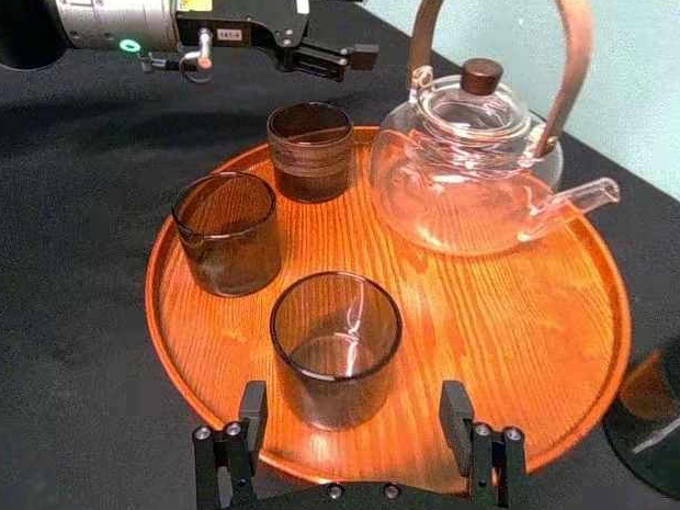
Input: is the spot at pixel 652,54 more distant from the lens than the spot at pixel 286,506
Output: Yes
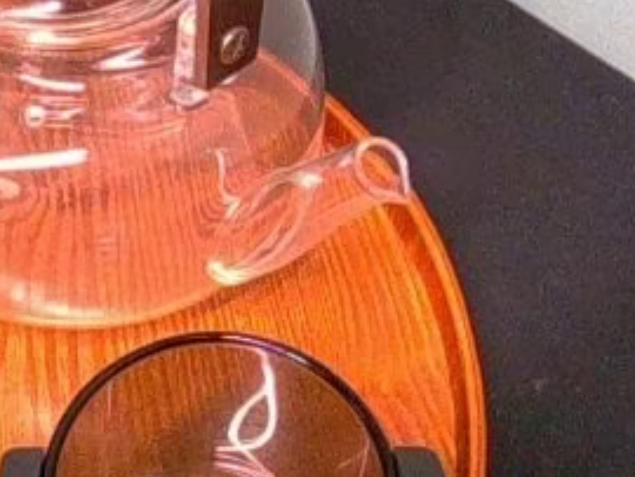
Input: is the spot at pixel 194,457 more distant from the lens than the spot at pixel 629,191
Output: No
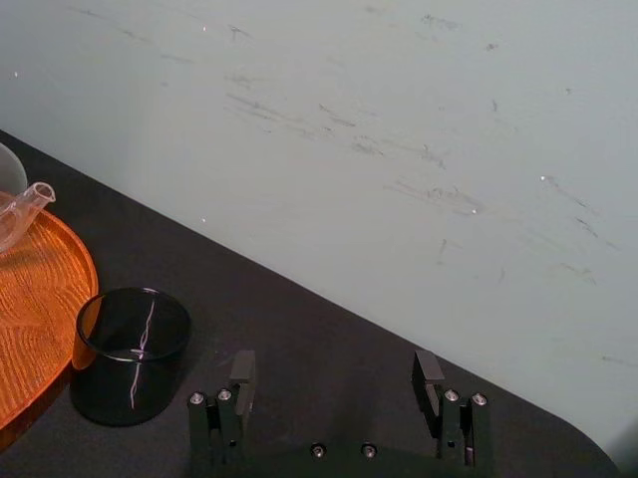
Input: is the spot at pixel 408,434 more distant from the lens than the spot at pixel 581,282
Output: No
